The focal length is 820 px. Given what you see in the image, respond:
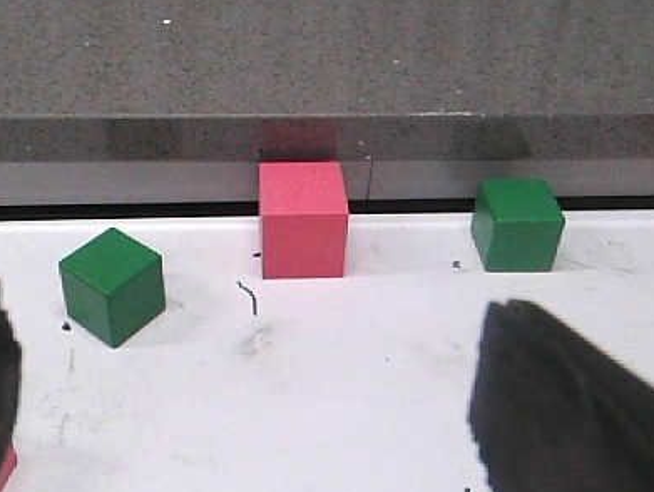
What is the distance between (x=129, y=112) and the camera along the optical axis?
0.57 meters

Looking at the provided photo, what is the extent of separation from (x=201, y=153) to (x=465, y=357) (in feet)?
0.77

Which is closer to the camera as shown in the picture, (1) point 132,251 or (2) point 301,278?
(1) point 132,251

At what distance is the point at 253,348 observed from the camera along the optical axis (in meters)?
0.54

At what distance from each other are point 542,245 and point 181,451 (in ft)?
0.94

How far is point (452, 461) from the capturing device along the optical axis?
0.49 metres

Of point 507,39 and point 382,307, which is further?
point 507,39

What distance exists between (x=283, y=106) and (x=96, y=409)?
0.24 metres

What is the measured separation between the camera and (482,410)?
0.12 meters

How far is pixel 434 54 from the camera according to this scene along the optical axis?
0.66 metres

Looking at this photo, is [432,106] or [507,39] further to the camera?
[507,39]

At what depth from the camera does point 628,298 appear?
23.49 inches

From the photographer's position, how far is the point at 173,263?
0.60 meters

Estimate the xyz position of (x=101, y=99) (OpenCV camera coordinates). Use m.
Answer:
(-0.166, -0.107, 0.586)

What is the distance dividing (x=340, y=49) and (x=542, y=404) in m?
0.58

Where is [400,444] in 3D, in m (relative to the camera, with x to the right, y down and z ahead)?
(0.042, 0.113, 0.495)

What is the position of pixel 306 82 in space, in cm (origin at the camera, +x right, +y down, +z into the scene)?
(-1.5, -12.4, 61.8)

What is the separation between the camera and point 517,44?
682 millimetres

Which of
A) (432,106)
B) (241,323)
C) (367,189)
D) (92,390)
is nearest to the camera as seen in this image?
(92,390)

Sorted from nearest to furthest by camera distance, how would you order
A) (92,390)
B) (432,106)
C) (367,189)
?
1. (92,390)
2. (432,106)
3. (367,189)

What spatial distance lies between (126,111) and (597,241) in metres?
0.36

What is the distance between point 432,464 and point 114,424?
0.606 ft

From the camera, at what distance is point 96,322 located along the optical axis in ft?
1.73
